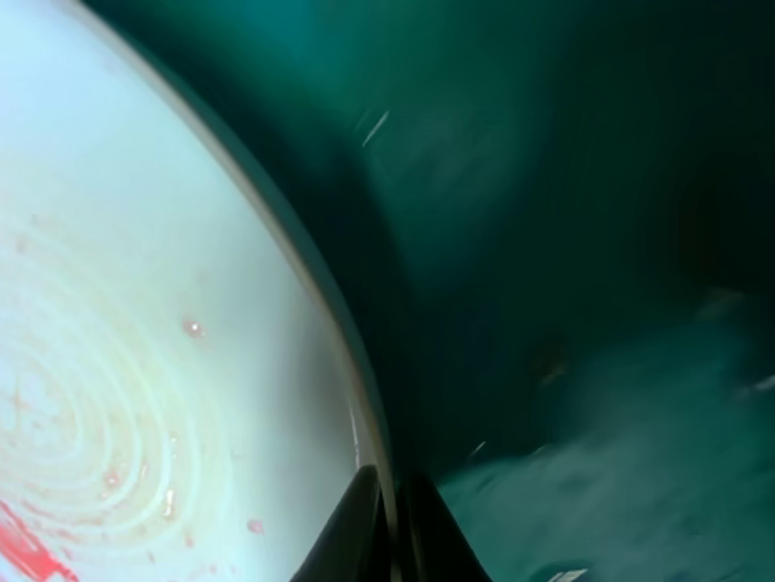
- sideways and vertical correction to aim the gripper at the white plate at column 112, row 387 (metres)?
= 0.057 left, then 0.008 up
- How far to go forward till I'm level with the white plate at column 112, row 387 (metres)? Digits only.
= 0.021
